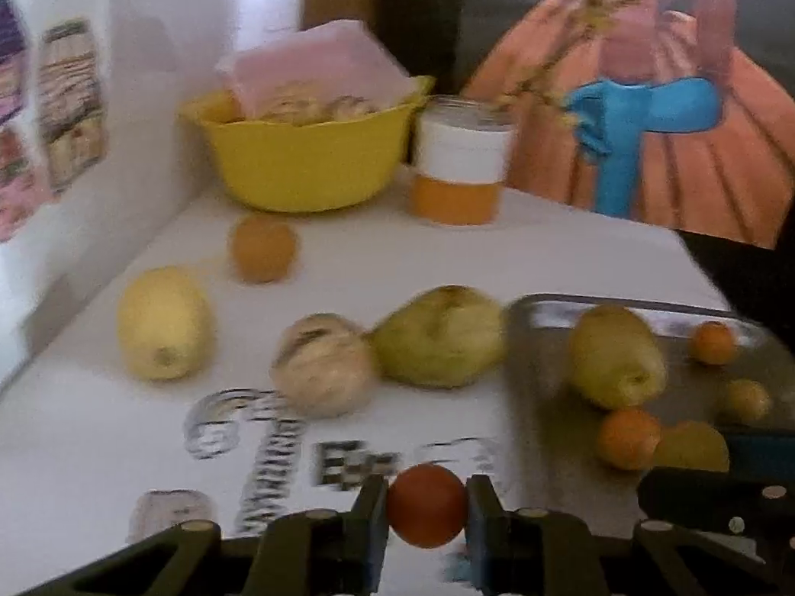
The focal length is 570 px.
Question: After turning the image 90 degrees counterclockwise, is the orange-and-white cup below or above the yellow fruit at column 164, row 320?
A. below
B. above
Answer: B. above

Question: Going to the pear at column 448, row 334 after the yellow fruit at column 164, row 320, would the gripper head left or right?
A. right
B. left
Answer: A. right

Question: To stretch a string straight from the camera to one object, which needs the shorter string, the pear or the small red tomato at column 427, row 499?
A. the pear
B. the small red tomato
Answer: B. the small red tomato

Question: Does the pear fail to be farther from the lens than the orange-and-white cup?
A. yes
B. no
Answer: A. yes

